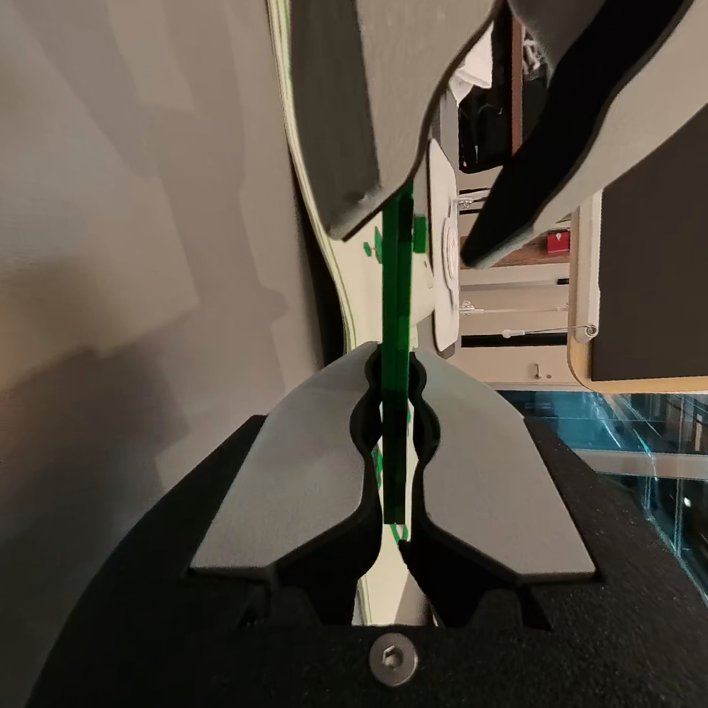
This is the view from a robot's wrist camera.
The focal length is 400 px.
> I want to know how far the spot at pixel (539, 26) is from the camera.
Its depth is about 9.0 cm.
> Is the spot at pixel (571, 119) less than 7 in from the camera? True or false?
true
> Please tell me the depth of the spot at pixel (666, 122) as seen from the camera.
The spot at pixel (666, 122) sits about 7.3 cm away.
